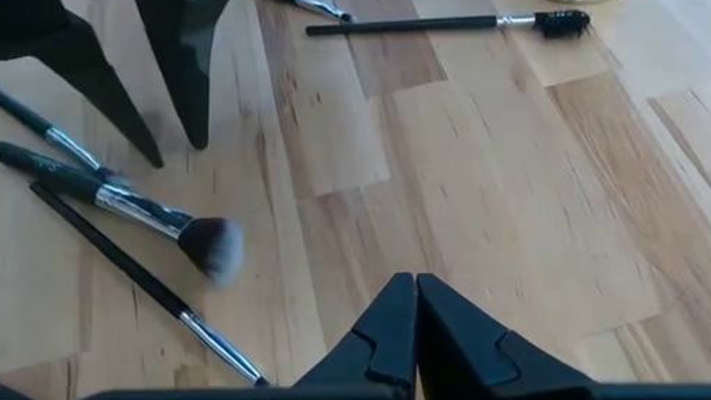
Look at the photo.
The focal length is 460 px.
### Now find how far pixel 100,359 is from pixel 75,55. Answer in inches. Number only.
4.4

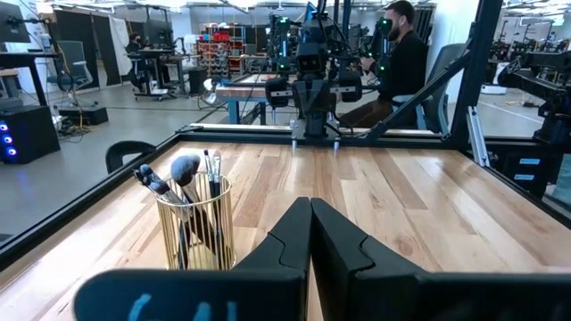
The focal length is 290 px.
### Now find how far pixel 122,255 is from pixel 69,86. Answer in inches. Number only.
165.3

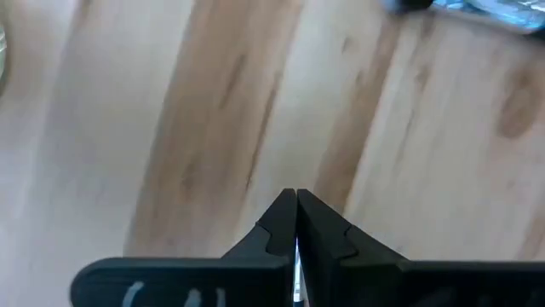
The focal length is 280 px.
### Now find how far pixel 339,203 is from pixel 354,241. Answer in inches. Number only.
1.9

